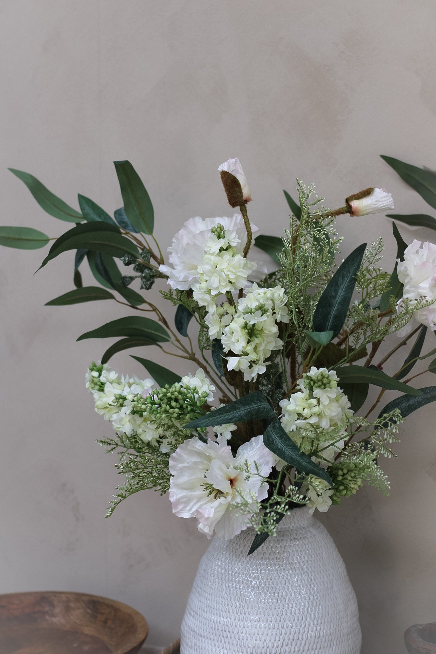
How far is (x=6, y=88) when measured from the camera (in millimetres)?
1189

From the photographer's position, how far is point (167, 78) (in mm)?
1062

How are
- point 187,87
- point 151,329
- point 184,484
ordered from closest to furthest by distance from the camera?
point 184,484 → point 151,329 → point 187,87

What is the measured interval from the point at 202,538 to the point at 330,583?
1.21ft

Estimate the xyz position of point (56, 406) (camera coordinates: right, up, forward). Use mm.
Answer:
(-340, -168, 1163)

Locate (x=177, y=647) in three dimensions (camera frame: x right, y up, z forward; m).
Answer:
(-0.07, -0.52, 0.89)

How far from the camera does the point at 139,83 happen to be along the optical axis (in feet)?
3.55

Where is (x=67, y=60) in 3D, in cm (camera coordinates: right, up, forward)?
(-31, 55, 114)

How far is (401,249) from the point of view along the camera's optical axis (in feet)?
2.70

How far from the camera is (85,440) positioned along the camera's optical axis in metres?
1.14

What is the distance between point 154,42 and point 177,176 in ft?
0.86

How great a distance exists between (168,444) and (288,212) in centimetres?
48

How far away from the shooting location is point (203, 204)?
1.05 meters

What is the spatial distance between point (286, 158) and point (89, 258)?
393 millimetres

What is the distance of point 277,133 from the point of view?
0.99 meters

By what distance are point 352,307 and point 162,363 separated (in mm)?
435

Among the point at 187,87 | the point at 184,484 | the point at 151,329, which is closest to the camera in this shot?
the point at 184,484

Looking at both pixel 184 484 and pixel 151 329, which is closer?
pixel 184 484

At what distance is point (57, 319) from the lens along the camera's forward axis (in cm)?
116

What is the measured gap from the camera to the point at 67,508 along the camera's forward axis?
1.16 meters

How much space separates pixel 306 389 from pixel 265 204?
1.50ft

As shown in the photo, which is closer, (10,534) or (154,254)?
(154,254)
